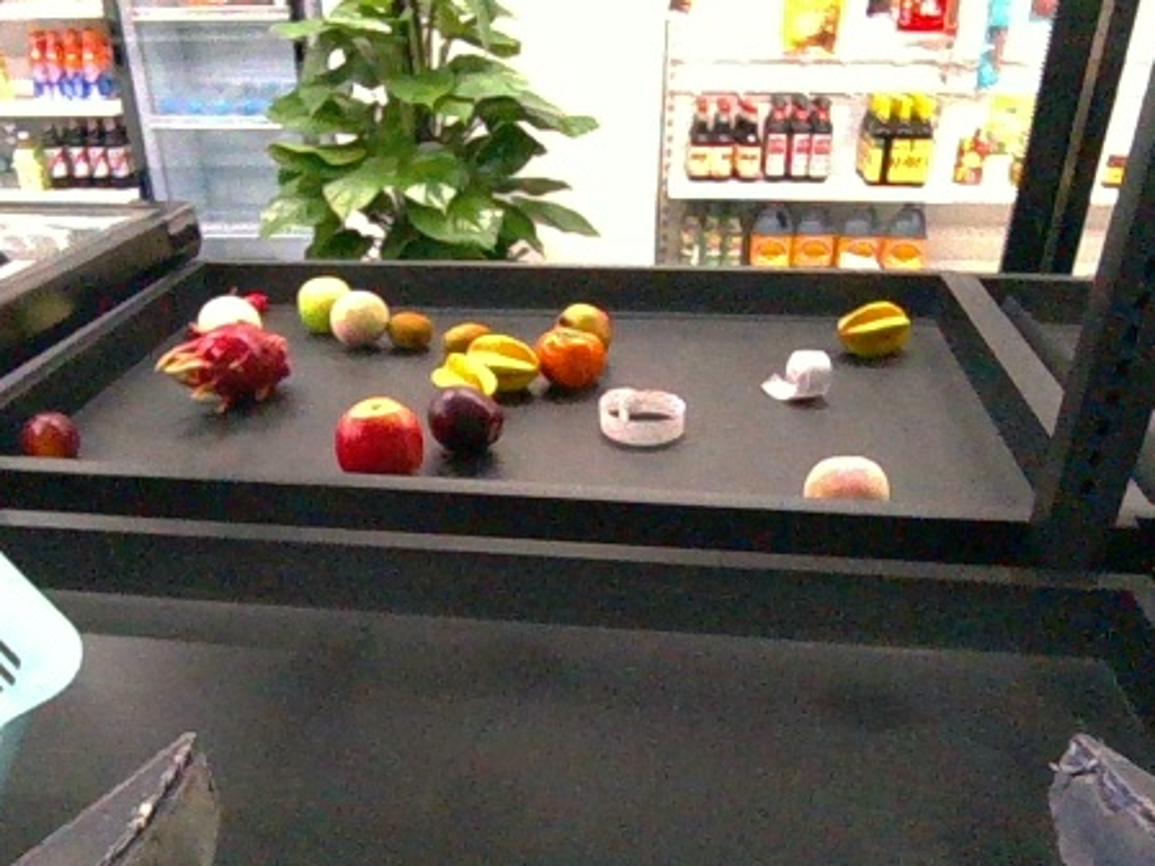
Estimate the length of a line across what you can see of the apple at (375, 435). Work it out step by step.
True size ≈ 8.9 cm
Edge pixels: (336, 435), (421, 435)
Size in pixels = 421 - 336 = 85 px
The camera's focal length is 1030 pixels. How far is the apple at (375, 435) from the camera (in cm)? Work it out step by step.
Depth = focal length · true size / size in pixels = 1030 · 8.9 / 85 = 107.8 cm
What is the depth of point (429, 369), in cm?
133.2
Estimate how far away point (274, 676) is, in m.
0.812
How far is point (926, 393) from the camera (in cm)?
122.9
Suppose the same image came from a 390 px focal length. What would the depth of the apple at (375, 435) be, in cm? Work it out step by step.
Depth = focal length · true size / size in pixels = 390 · 8.9 / 85 = 40.8 cm
